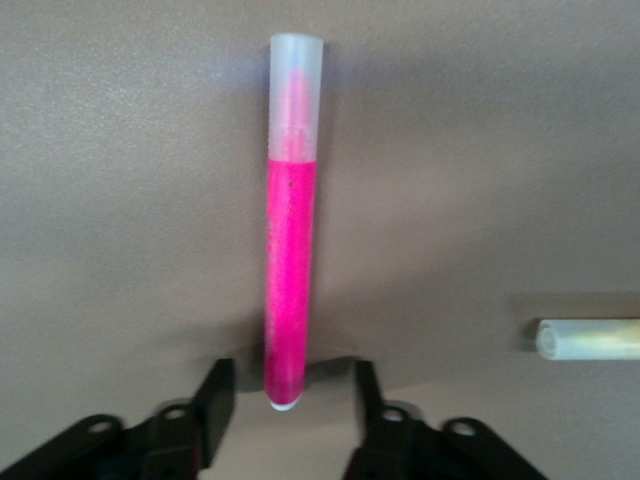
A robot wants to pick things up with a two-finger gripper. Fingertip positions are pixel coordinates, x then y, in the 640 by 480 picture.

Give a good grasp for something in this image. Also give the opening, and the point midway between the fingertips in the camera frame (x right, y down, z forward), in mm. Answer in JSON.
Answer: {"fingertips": [[236, 241], [343, 247]], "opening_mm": 38, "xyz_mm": [-11, 1, 137]}

